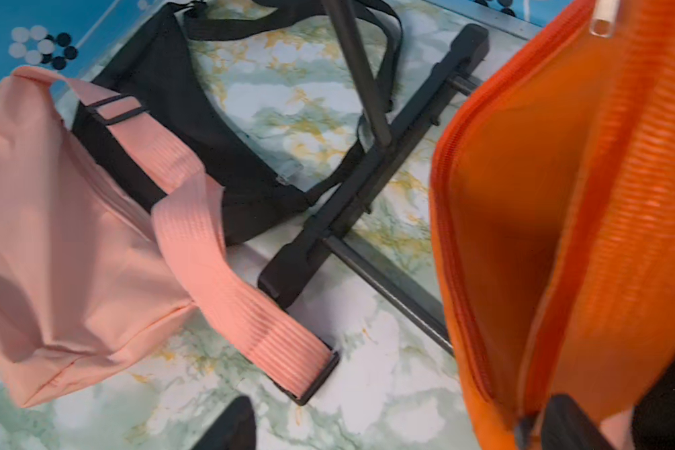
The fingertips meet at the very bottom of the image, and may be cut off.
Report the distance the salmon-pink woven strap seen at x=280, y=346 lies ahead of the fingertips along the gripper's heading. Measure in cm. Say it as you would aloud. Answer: sixteen centimetres
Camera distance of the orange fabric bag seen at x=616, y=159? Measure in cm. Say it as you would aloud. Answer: nine centimetres
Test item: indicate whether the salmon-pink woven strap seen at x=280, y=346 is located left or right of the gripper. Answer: left
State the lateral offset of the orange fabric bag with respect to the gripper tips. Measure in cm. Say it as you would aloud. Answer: right: four centimetres
